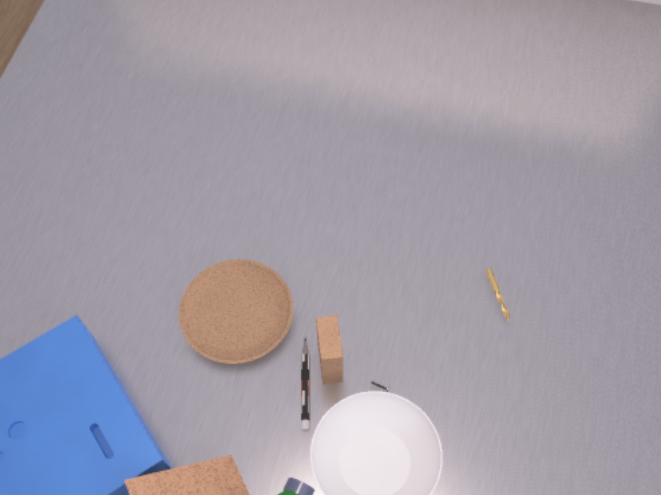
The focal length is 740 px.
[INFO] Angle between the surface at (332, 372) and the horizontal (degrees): 90
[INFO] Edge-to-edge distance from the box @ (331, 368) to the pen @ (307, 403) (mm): 11
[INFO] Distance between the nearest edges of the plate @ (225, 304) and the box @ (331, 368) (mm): 37
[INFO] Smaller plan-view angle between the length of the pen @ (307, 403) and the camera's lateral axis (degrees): 89
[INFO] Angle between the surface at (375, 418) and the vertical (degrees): 49
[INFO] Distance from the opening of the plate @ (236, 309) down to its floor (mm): 10
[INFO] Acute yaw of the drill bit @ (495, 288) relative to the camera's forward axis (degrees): 14
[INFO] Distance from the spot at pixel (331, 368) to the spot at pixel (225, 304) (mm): 166
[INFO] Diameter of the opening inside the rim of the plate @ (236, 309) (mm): 125
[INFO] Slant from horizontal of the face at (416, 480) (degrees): 43
